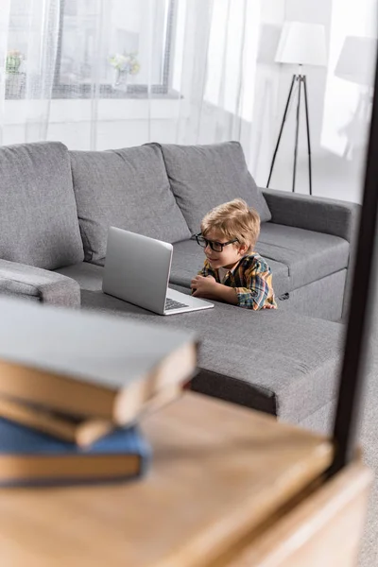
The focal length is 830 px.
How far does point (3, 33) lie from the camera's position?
3.52 meters

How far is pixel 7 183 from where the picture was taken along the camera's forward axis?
111 inches

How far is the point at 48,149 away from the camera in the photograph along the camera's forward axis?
3.05 meters

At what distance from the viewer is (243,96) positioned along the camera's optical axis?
536 cm

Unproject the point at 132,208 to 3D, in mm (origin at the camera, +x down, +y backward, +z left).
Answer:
(-307, -3369, 229)

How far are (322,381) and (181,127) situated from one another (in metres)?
2.87

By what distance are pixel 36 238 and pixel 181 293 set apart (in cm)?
55

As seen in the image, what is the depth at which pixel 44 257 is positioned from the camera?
2.94 metres

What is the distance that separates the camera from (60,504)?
0.60 metres

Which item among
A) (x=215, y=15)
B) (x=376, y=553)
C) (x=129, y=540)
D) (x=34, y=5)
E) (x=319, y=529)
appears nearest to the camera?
(x=129, y=540)

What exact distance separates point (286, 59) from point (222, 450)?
4.83 m

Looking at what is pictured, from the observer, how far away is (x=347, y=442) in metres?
0.69

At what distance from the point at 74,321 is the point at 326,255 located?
319 centimetres

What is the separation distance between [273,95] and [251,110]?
437 mm

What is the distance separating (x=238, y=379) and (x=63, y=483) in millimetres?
1493

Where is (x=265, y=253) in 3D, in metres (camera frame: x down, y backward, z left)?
(-0.13, -3.57, -0.33)

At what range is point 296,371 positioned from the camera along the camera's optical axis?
220cm

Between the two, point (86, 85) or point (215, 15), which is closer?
point (86, 85)

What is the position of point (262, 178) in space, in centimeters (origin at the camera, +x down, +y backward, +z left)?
(-76, -598, -53)

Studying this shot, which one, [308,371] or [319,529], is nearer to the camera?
[319,529]

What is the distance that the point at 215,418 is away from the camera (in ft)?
2.44

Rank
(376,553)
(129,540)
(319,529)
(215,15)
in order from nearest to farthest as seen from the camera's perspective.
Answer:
(129,540) → (319,529) → (376,553) → (215,15)

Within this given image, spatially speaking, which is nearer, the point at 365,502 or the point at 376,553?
the point at 365,502
